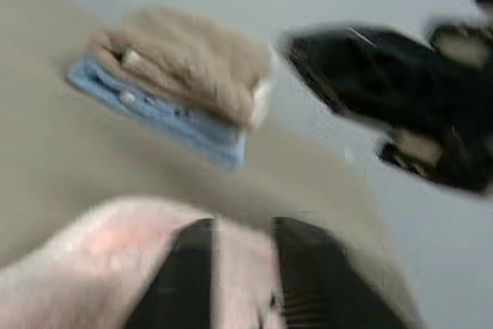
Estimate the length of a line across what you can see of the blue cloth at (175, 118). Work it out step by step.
True span ~ 16.7 cm
Opposite edges: (74, 65), (243, 154)
Apparent span = sqrt((243 - 74)**2 + (154 - 65)**2) = 191 px
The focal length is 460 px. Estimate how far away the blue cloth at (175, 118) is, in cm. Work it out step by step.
Depth = focal length * true span / apparent span = 460 * 16.7 / 191 = 40.2 cm
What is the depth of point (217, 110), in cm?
38.1
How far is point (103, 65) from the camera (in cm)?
38.8
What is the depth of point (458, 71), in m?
0.171
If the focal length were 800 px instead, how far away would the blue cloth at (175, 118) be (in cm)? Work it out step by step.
Depth = focal length * true span / apparent span = 800 * 16.7 / 191 = 69.9 cm
